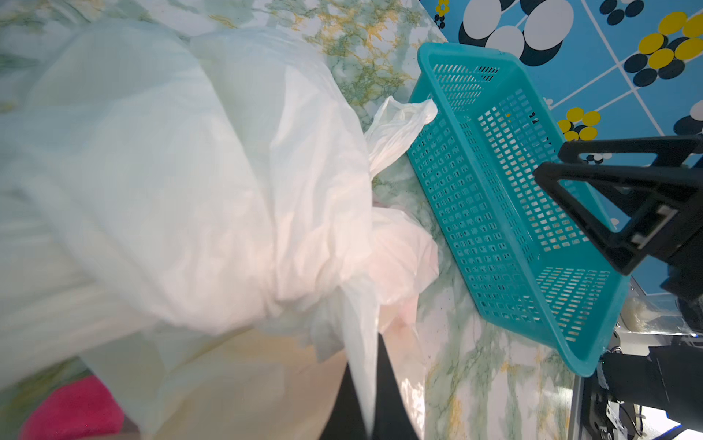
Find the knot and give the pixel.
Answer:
(339,297)

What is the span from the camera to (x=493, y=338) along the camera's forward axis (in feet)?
1.048

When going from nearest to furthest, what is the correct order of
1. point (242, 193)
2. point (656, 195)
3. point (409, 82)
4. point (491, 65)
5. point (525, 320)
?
point (242, 193) < point (656, 195) < point (525, 320) < point (491, 65) < point (409, 82)

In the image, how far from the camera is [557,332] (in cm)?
21.8

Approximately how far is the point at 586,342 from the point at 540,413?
143mm

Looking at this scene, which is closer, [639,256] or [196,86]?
[196,86]

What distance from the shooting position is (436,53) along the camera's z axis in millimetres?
280

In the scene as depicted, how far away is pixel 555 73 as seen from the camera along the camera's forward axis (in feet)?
1.633

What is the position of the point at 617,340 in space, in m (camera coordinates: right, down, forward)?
(0.454, 0.234, 0.447)

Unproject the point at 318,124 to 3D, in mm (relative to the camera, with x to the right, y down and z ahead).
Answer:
(-15, -23, 78)

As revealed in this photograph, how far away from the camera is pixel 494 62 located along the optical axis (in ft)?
1.190

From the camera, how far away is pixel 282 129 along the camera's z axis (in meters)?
0.071

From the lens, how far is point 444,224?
12.58 inches

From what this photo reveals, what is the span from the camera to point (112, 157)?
2.23 inches

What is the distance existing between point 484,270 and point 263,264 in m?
0.279

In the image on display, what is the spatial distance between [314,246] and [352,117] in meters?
0.049

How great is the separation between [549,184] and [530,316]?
0.442 feet

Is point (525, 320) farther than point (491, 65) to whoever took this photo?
No
